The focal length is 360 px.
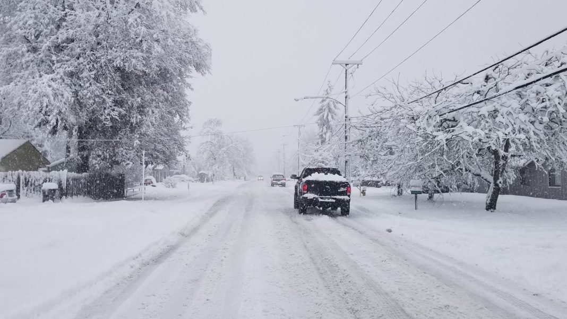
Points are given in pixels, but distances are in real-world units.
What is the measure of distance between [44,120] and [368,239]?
18356 millimetres

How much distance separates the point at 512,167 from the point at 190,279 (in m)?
17.8

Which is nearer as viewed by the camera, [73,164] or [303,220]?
[303,220]

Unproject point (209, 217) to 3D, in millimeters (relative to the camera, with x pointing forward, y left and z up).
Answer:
(13625, 2795, -2199)

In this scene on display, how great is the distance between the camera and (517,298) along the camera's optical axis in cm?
480

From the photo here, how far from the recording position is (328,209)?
1681cm

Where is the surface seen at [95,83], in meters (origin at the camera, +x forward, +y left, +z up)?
(18.98, 9.94, 4.02)

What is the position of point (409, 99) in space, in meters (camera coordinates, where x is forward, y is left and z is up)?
(16.86, -5.91, 2.82)

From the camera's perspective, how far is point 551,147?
14.0m

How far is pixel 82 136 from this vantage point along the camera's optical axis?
2148 centimetres

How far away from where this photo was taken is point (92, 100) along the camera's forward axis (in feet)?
61.6

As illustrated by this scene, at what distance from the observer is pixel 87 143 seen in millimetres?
21453

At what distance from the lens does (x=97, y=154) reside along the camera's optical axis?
71.6 ft

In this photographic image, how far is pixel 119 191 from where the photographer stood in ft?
80.1

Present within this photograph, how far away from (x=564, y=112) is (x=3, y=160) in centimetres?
4123

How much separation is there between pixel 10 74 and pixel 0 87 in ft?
3.15

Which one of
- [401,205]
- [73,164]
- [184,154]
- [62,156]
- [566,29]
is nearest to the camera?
[566,29]

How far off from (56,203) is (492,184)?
67.9 ft

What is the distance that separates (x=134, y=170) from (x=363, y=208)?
23.4 metres

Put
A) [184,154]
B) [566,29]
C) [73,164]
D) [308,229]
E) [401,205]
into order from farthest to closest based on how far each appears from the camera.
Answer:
[73,164]
[184,154]
[401,205]
[308,229]
[566,29]

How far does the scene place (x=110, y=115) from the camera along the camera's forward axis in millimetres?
19922

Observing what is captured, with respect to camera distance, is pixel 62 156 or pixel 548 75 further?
pixel 62 156

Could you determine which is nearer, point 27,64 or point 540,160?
point 540,160
